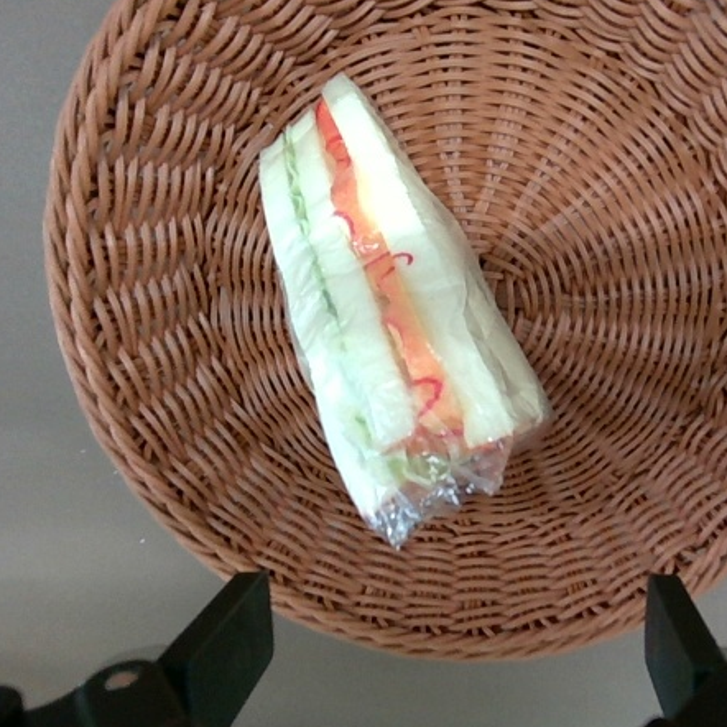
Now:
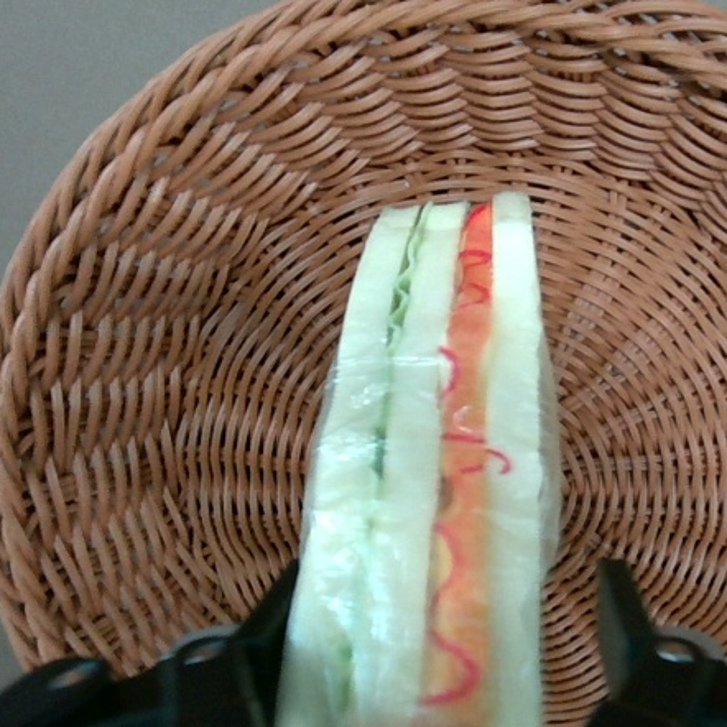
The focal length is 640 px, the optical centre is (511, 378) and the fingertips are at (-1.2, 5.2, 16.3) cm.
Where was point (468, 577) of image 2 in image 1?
[411, 333]
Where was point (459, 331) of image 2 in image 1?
[337, 194]
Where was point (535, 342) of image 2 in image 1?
[394, 169]
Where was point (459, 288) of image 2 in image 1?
[333, 169]
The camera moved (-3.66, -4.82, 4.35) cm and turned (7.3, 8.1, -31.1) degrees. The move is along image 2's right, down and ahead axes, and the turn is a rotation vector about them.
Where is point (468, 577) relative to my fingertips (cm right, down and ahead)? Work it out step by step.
Same point in image 1: (411, 333)
Lens distortion: small
Corrected for the turn = (411, 333) rotated by (-7.3, -8.1, 31.1) degrees = (338, 340)
Disparity in y = 340 − 577 = -237 px
Pixels from centre = 340 − 378 = -38 px
Depth = (focal length × move down − pixels from centre × move ahead) / disparity = (640 × (-4.82) − (-38) × 4.35) / (-237) = (-3084.8 − (-165.3)) / (-237) = -2919.5 / (-237) = 12.3 cm
Right of the camera = (x − centre x) × depth / focal length = (468 − 511) × 12.3 / 640 = -0.8 cm
Down from the camera = (y − centre y) × depth / focal length = (577 − 378) × 12.3 / 640 = 3.8 cm
From the fingertips = (right, down, depth) − fingertips = (-0.8, 3.8, 12.3) − (-1.2, 5.2, 16.3) = (0.4, -1.4, -4.0) cm
Between the fingers? no
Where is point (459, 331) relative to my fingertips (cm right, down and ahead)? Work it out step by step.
Same point in image 1: (337, 194)
Lens distortion: small
Corrected for the turn = (337, 194) rotated by (-7.3, -8.1, 31.1) degrees = (349, 184)
Disparity in y = 184 − 331 = -147 px
Pixels from centre = 184 − 378 = -194 px
Depth = (focal length × move down − pixels from centre × move ahead) / disparity = (640 × (-4.82) − (-194) × 4.35) / (-147) = (-3084.8 − (-843.9)) / (-147) = -2240.9 / (-147) = 15.2 cm
Right of the camera = (x − centre x) × depth / focal length = (459 − 511) × 15.2 / 640 = -1.2 cm
Down from the camera = (y − centre y) × depth / focal length = (331 − 378) × 15.2 / 640 = -1.1 cm
From the fingertips = (right, down, depth) − fingertips = (-1.2, -1.1, 15.2) − (-1.2, 5.2, 16.3) = (0.0, -6.3, -1.1) cm
Between the fingers? no
